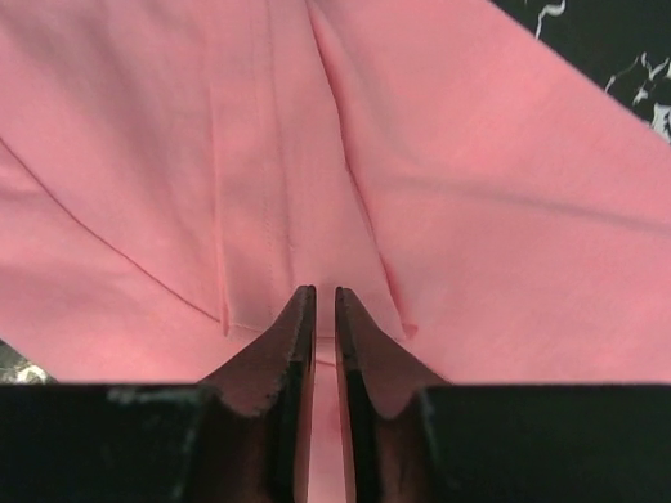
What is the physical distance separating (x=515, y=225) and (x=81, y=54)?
171 millimetres

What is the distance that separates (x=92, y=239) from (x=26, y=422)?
149 mm

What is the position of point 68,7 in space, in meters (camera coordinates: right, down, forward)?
(-0.097, -0.089, 0.179)

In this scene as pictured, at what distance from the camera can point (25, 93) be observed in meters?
0.169

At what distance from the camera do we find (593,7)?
200 mm

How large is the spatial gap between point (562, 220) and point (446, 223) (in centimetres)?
4.5

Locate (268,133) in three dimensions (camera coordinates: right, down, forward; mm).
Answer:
(-23, -41, 173)

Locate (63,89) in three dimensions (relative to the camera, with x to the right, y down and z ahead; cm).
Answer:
(-9.5, -5.7, 17.2)

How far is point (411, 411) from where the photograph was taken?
42 mm

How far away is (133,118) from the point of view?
176mm

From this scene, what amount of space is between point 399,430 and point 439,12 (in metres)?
0.184

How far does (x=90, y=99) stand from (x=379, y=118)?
104 millimetres

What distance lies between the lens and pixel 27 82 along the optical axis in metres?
0.170

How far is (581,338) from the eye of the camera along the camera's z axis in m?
0.191

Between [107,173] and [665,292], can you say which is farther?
[665,292]

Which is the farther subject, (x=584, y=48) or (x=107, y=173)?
(x=584, y=48)

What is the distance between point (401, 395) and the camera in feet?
0.239

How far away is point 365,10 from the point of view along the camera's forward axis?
188mm

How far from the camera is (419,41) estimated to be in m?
0.189

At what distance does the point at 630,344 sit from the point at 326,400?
11.7 cm

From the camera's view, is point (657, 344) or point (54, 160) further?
point (657, 344)
